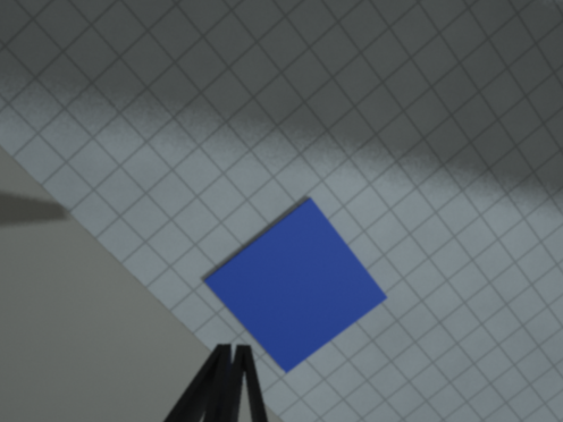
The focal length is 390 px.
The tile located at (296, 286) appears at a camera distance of 0.150 m.
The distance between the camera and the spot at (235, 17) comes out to 0.134 m.
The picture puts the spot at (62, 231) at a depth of 0.145 m.
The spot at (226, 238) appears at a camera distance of 0.147 m.
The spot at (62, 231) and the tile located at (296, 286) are 0.089 m apart.
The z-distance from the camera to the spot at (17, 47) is 0.130 m.
